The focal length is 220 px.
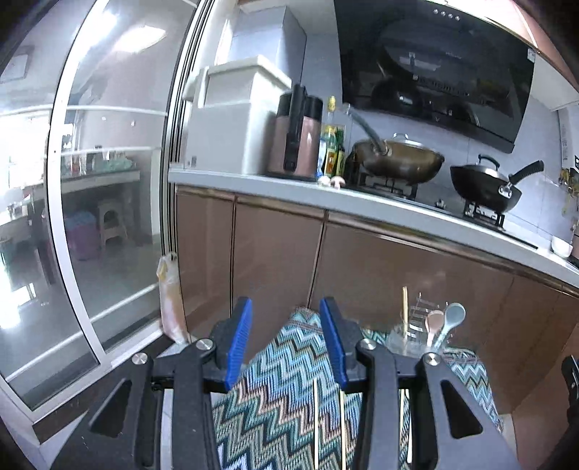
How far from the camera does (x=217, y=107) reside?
1.799 ft

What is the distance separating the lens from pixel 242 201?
59.8 cm

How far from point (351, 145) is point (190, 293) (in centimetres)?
96.9

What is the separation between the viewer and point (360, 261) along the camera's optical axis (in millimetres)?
514

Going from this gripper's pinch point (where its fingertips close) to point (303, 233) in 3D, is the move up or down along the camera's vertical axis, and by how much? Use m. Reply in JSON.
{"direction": "up", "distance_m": 0.060}

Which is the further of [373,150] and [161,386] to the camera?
[373,150]

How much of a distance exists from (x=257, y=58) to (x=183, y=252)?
69.7cm

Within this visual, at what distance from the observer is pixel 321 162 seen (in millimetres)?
749

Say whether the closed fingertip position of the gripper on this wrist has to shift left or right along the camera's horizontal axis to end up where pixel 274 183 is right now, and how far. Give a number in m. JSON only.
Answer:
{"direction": "left", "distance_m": 0.031}

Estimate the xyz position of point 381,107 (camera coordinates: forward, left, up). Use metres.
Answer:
(0.792, -0.423, 0.608)

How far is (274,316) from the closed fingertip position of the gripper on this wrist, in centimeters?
57.3

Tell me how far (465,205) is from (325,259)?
595 mm

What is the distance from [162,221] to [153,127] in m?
0.44

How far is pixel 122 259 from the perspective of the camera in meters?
0.78

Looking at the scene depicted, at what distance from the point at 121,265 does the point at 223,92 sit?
80.1cm

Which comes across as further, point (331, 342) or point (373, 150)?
point (373, 150)

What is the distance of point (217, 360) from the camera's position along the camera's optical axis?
70mm

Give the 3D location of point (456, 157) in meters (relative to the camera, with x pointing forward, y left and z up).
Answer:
(0.760, -0.800, 0.403)

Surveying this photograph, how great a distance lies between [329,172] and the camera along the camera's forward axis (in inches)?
32.23

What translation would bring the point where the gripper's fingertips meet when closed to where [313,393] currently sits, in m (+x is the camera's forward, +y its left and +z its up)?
(0.220, -0.052, -0.250)

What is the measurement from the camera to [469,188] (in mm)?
550

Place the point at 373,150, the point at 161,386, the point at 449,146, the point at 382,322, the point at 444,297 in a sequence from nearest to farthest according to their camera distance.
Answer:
the point at 161,386 → the point at 444,297 → the point at 382,322 → the point at 373,150 → the point at 449,146

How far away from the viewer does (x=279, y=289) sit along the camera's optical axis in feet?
2.07

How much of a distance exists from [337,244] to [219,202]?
0.36 metres

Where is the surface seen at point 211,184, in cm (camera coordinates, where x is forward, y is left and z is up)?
(61.7, 22.1, 17.3)

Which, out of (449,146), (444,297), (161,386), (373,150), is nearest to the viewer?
(161,386)

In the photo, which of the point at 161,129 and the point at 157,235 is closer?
the point at 161,129
